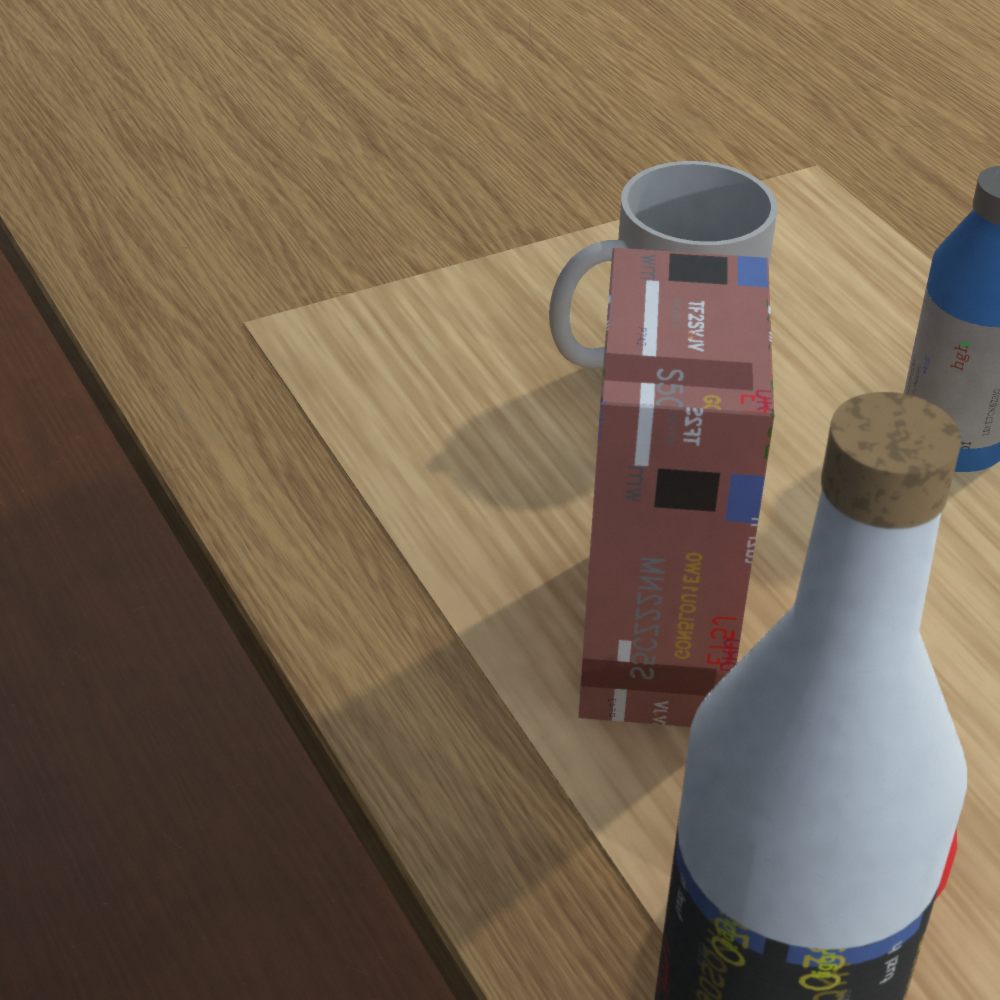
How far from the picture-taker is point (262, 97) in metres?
1.14

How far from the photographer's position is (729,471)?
2.141 ft

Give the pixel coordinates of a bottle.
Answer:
(828, 748)

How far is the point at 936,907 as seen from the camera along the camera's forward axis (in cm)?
68.1

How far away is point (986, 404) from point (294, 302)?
36.7cm

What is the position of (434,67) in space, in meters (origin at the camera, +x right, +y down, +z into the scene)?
(-0.043, -0.281, 1.169)

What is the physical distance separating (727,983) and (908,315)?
536 millimetres

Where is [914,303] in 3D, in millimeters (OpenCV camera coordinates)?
(225, -107, 977)

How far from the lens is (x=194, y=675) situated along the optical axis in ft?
6.06

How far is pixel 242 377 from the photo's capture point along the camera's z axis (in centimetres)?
92.0

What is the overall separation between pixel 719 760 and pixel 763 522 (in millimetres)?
374

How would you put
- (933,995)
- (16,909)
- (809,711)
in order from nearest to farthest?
(809,711)
(933,995)
(16,909)

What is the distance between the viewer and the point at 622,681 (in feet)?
2.40

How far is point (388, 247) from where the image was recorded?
1.01 meters

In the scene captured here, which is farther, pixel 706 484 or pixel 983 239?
pixel 983 239

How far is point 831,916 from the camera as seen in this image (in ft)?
1.57

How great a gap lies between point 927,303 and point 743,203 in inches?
4.16

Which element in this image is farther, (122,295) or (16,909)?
(16,909)
